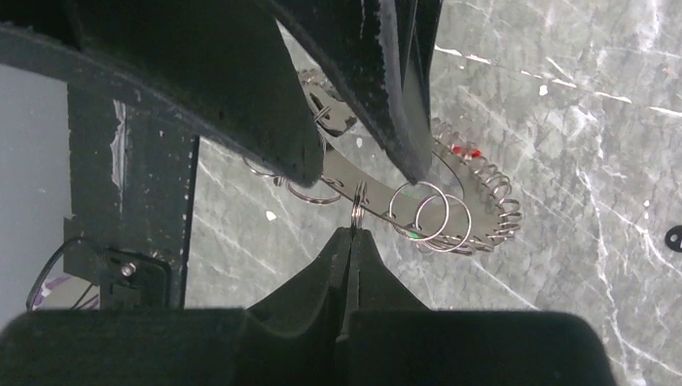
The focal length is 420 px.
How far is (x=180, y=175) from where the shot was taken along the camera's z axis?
384 mm

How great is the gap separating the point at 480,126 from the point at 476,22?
0.075 metres

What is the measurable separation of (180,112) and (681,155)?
347 mm

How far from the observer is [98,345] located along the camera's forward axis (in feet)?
0.108

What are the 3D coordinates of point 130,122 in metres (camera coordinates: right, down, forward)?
(-0.180, -0.061, 0.371)

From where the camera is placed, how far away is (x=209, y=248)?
408mm

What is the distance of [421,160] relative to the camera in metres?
0.111

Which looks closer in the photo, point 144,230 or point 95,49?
point 95,49

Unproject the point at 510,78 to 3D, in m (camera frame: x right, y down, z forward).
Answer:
(0.123, -0.083, 0.297)

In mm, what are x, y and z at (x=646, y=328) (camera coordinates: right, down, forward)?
(262, 116, 345)

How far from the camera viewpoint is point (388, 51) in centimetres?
7.3

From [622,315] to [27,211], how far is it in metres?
0.561

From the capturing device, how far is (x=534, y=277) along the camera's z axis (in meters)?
0.350

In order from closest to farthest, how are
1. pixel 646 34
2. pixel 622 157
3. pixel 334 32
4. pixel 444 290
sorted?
1. pixel 334 32
2. pixel 646 34
3. pixel 622 157
4. pixel 444 290

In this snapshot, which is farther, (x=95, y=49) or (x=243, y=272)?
(x=243, y=272)

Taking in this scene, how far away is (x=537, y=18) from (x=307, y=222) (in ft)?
0.787

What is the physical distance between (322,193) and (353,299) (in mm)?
281

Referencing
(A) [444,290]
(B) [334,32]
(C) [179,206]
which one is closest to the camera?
(B) [334,32]

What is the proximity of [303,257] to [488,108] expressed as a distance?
0.206 m

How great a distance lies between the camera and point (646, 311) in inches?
13.38

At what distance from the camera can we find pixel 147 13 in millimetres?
79

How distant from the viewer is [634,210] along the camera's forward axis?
31.2 cm

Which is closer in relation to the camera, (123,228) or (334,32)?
(334,32)
